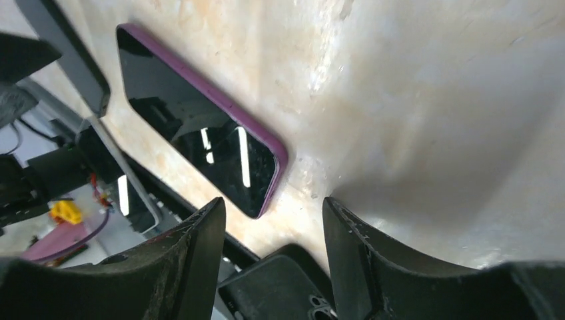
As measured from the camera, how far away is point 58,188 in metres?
0.39

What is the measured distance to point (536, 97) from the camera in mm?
79

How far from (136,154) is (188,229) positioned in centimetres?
24.3

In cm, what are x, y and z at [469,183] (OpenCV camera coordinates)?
(6.6, 0.8, 10.1)

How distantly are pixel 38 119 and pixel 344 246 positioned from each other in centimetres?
62.0

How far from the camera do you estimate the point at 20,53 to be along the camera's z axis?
0.674ft

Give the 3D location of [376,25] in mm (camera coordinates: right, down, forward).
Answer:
(32, -46, 97)

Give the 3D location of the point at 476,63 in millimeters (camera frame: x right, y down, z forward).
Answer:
(57, -29, 84)

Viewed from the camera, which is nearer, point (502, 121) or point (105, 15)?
point (502, 121)

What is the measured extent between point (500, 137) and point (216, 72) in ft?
0.44

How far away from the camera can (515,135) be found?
0.09 metres

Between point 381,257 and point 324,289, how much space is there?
0.12 metres

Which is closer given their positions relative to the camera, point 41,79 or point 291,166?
point 291,166

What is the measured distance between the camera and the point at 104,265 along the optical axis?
6.7cm

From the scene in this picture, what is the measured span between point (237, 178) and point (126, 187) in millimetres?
224

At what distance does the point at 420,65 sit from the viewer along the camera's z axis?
94 mm

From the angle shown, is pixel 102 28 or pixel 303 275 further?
pixel 102 28

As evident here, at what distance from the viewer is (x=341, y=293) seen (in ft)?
0.35

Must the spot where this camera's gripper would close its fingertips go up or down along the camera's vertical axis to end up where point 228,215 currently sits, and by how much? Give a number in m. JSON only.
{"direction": "down", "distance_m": 0.022}

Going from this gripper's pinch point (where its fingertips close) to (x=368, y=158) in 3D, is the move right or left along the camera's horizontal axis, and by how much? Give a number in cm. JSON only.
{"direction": "right", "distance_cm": 4.0}

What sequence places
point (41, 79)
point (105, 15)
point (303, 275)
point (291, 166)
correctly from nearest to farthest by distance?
point (291, 166) → point (303, 275) → point (105, 15) → point (41, 79)

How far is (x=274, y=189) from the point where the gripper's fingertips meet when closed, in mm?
23

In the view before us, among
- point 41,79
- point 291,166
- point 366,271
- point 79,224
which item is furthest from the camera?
point 79,224

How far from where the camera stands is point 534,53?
75mm

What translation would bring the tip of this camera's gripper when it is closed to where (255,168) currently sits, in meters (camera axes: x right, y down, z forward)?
(-0.012, -0.017, 0.018)

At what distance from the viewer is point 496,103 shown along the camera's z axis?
0.280 feet
